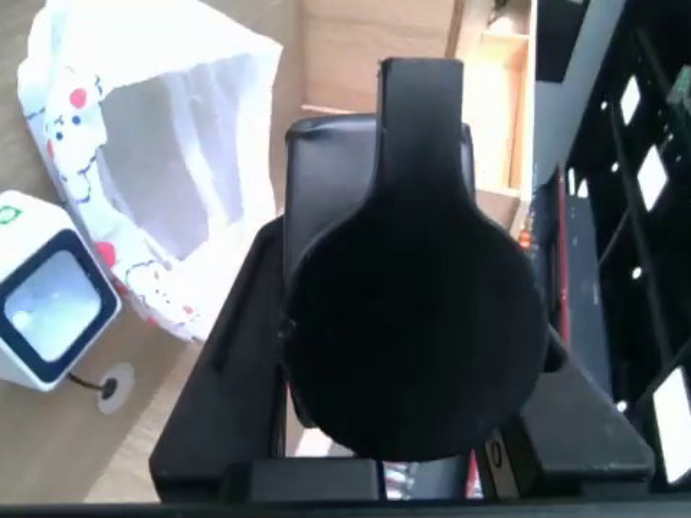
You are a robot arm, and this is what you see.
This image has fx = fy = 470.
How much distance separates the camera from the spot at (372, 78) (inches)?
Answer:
Depth: 31.7 inches.
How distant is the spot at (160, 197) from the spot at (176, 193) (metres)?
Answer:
Roughly 0.022 metres.
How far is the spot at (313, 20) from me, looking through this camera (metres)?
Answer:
0.775 metres or so.
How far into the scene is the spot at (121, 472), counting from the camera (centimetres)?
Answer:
Depth: 52.1 centimetres.
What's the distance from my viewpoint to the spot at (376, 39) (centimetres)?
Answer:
That's 76.6 centimetres.
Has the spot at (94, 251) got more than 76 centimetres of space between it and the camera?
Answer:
no
